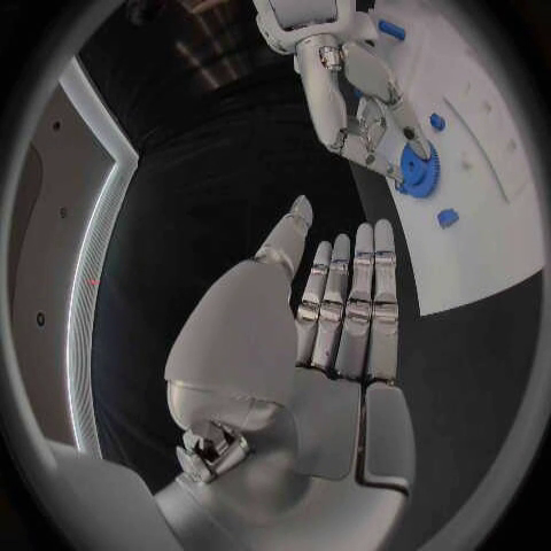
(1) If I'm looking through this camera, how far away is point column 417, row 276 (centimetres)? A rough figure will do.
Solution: 17 centimeters
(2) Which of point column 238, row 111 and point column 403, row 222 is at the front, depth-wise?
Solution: Point column 403, row 222
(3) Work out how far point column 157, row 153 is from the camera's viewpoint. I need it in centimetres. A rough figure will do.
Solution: 106 centimeters
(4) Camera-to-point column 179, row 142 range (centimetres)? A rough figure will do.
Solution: 103 centimeters
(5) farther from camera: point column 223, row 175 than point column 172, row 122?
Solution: No
